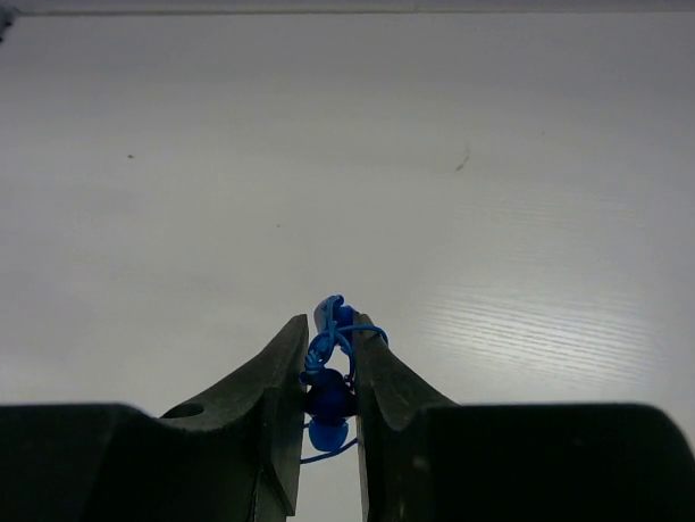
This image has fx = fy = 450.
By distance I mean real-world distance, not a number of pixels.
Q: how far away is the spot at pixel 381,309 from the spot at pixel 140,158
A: About 32.3 centimetres.
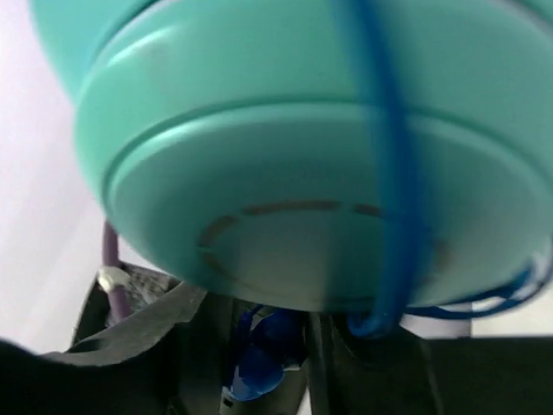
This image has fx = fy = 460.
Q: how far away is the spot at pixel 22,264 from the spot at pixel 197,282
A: About 73.3 centimetres.
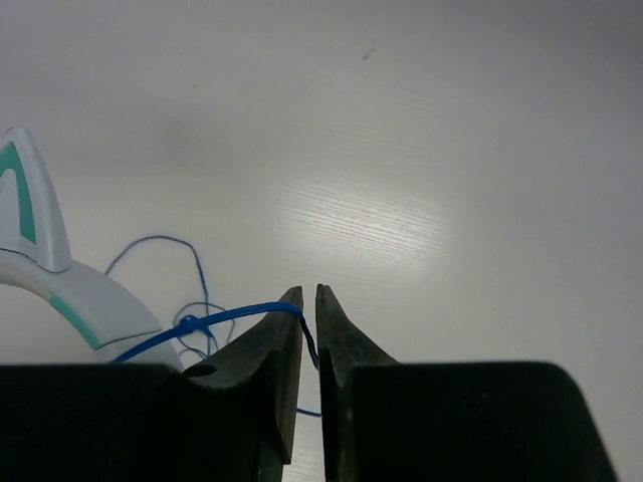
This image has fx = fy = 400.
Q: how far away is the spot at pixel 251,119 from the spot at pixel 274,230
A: About 11.2 centimetres.
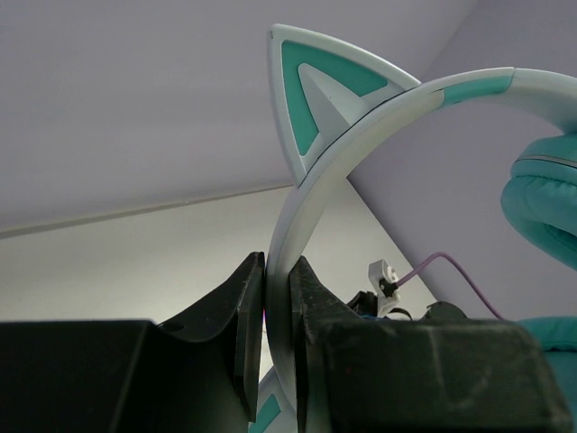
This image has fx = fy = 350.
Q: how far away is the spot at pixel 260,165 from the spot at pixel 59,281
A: About 47.9 centimetres.
